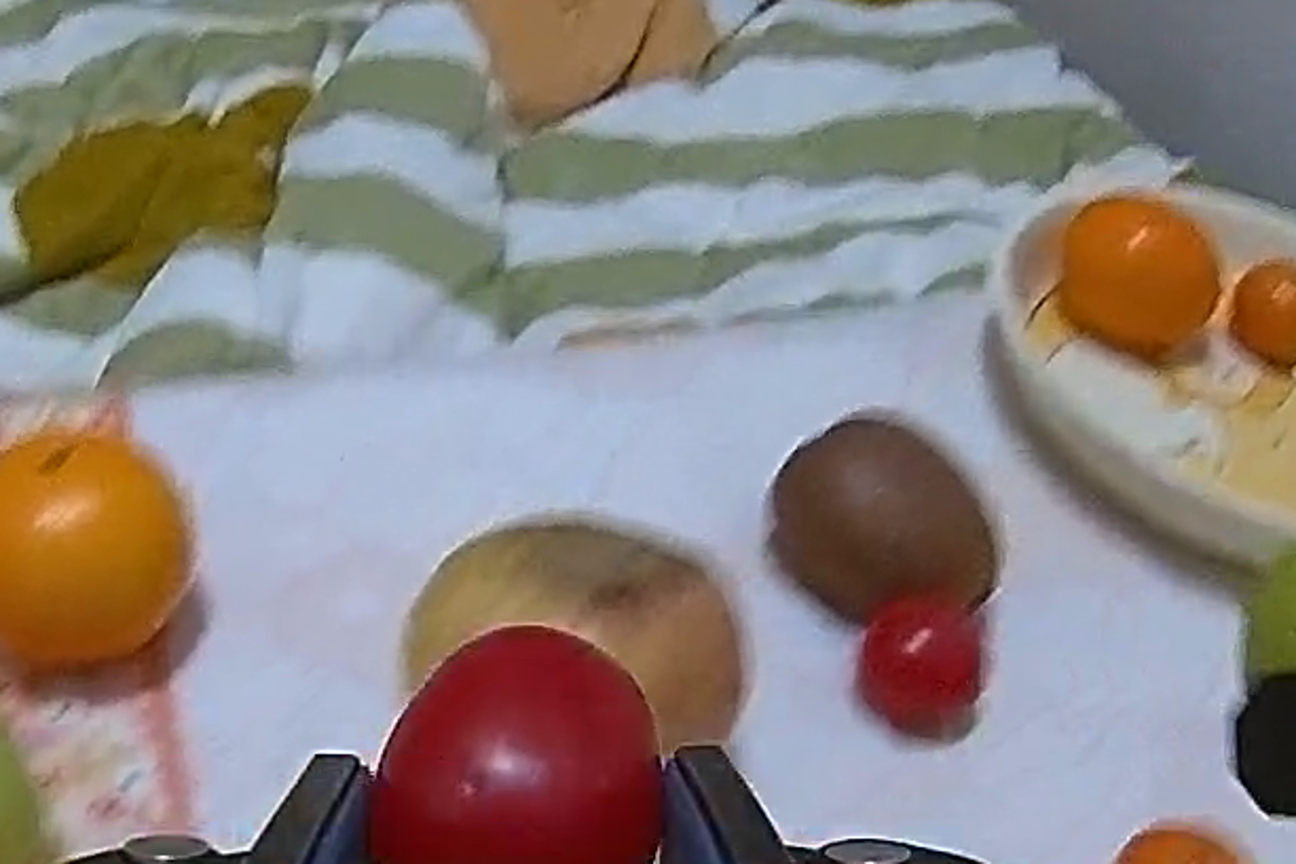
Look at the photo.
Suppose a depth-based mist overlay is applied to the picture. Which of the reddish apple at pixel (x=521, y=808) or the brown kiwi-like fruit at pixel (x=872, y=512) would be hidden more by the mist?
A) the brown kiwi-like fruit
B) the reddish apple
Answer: A
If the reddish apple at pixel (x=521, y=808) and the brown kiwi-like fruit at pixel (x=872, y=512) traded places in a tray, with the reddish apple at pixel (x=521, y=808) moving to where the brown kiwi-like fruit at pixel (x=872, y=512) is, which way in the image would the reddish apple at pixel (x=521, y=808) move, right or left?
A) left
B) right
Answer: B
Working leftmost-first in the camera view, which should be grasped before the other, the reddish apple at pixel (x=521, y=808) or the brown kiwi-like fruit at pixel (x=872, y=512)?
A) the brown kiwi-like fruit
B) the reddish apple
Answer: B
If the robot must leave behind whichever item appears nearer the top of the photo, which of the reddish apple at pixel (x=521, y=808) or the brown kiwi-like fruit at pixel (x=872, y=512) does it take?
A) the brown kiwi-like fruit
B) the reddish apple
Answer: B
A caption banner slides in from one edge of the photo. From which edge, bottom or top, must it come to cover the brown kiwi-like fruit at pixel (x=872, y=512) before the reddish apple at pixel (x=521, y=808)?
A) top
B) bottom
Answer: A
